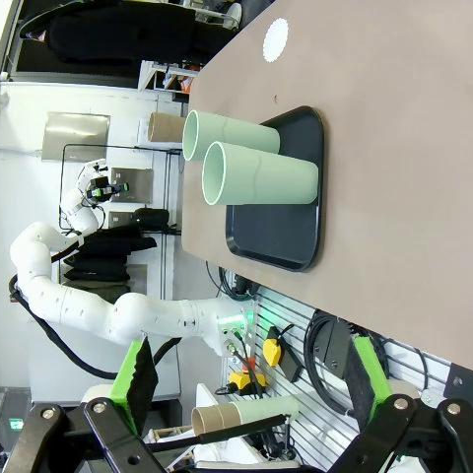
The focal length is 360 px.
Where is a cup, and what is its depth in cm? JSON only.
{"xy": [205, 128], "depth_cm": 54.4}
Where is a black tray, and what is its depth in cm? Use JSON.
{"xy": [277, 236], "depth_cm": 63.1}
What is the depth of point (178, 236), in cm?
441.8
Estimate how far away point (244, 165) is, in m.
0.451
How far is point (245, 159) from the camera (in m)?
0.453
